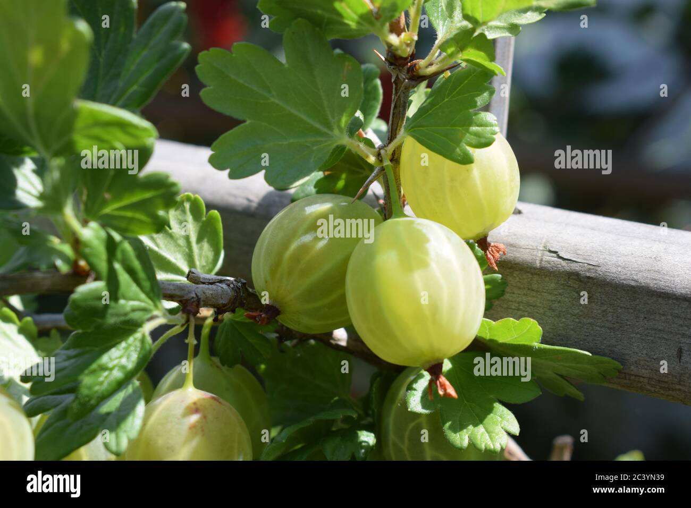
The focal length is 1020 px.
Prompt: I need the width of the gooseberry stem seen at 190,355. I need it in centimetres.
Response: approx. 0.1 centimetres

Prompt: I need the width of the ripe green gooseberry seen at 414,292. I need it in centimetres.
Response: approx. 2.1 centimetres

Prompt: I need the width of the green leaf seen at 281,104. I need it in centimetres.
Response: approx. 2.7 centimetres

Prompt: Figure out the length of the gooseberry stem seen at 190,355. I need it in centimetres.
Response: approx. 1.1 centimetres

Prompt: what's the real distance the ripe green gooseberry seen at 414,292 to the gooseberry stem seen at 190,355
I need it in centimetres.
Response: approx. 4.2 centimetres

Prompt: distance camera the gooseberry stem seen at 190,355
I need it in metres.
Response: approx. 0.163 metres

